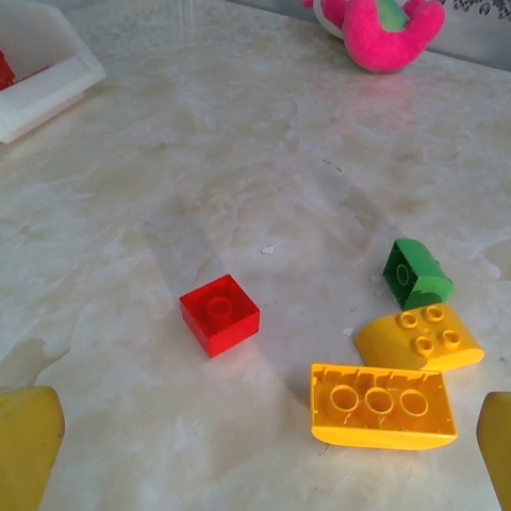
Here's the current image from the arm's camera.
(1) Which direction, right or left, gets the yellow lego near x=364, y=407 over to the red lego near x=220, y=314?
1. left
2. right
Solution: 1.
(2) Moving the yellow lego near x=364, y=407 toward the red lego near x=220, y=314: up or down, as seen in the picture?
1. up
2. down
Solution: 1.
